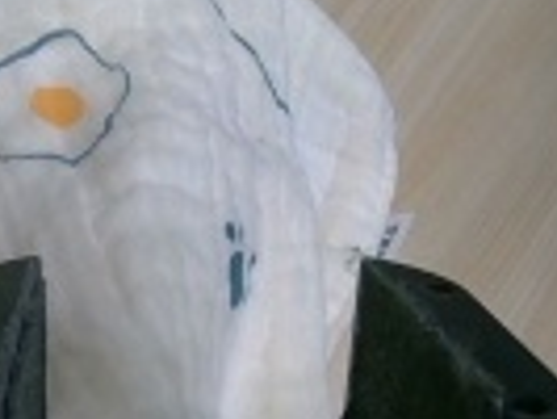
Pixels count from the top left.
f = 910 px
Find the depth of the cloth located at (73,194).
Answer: Around 14.5 cm.
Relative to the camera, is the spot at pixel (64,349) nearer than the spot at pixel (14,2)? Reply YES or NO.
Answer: YES.
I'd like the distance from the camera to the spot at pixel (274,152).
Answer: Around 17.9 cm.
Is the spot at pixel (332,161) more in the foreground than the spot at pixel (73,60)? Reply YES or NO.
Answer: NO.
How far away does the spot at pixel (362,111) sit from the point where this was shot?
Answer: Around 22.3 cm.
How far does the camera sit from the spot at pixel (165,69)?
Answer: Around 16.4 cm.
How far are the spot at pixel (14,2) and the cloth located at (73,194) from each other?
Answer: Around 3.9 cm.
